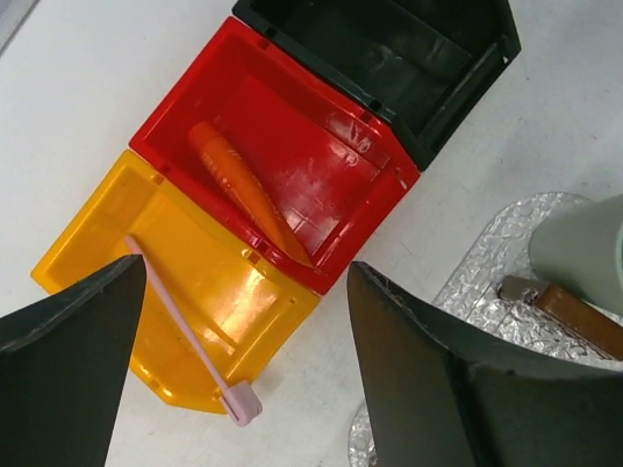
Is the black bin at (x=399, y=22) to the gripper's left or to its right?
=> Pretty sure it's right.
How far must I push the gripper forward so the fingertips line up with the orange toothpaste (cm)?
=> 15.4 centimetres ahead.
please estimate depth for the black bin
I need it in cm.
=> I'd estimate 38.3 centimetres.
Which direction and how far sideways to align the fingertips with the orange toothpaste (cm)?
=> 1.2 centimetres to the left, approximately.
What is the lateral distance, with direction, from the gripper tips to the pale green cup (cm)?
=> 19.6 centimetres to the right to line up with the pale green cup.
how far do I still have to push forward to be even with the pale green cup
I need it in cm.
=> About 7.8 centimetres along the axis.
